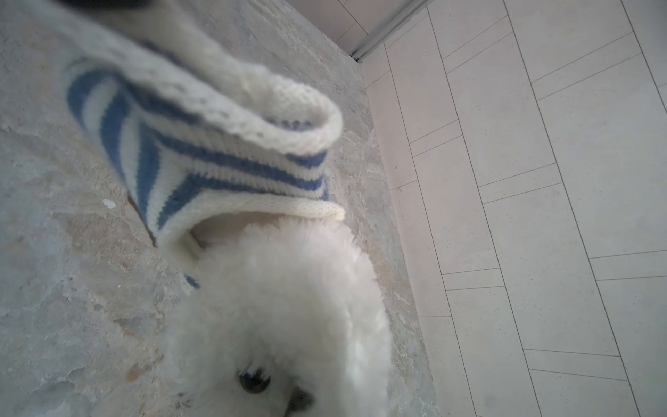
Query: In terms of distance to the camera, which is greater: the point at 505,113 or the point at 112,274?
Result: point at 505,113
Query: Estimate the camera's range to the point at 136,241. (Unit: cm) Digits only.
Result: 21.7
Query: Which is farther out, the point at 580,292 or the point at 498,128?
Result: point at 498,128
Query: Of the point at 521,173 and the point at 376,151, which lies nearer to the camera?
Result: point at 521,173
